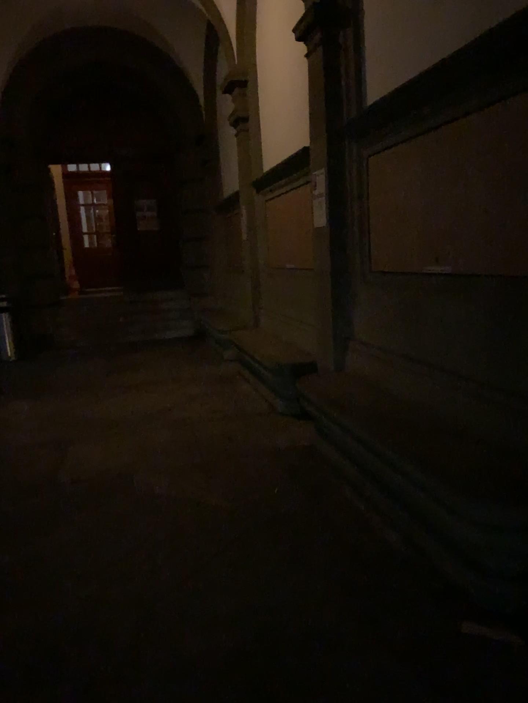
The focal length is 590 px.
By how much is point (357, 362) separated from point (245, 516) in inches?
63.2

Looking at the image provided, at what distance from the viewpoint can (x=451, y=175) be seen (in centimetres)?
298

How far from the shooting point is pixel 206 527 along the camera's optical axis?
10.1ft

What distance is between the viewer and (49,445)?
464 cm

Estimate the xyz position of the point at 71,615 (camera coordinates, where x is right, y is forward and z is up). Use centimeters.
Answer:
(-78, 239, -111)

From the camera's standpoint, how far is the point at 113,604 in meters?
2.45

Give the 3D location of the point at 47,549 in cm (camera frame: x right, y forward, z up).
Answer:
(-109, 296, -104)

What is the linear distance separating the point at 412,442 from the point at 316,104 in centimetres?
279

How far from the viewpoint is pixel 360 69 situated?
4.06 meters

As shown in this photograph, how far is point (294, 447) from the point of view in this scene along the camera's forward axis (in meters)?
4.22

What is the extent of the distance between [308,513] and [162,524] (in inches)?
30.9

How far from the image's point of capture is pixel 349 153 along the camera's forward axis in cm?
415

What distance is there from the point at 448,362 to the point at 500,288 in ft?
1.87

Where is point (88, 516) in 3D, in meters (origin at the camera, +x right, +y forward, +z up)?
(-0.98, 3.31, -0.97)

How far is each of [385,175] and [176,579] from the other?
265 centimetres

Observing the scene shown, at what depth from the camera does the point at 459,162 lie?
2.89 m

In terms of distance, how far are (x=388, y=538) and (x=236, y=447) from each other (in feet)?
5.51

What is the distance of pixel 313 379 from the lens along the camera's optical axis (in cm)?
423
